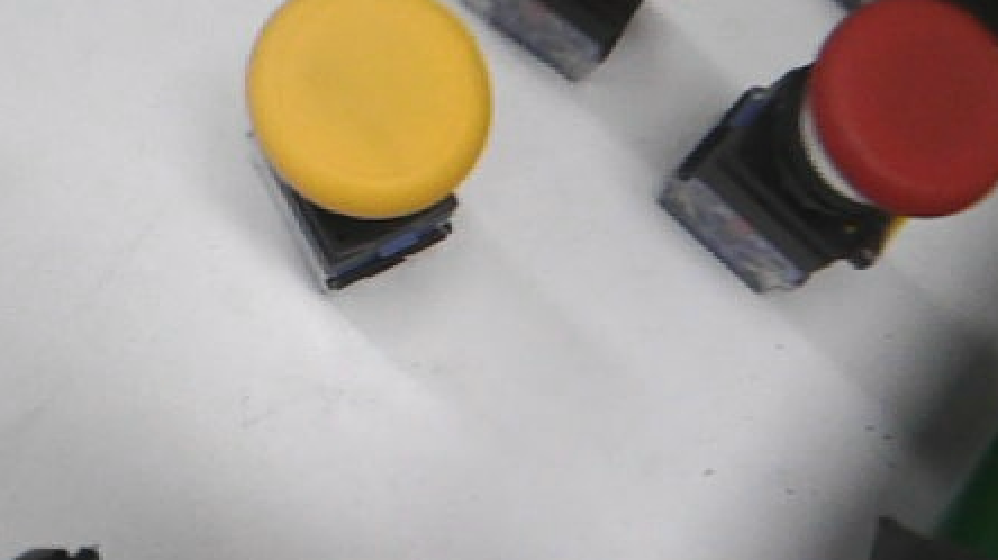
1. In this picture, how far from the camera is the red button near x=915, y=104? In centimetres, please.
About 18.6cm
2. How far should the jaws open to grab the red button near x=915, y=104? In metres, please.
About 0.037m
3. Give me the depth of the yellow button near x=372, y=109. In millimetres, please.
About 168mm
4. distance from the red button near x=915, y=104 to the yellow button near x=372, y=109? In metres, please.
About 0.091m
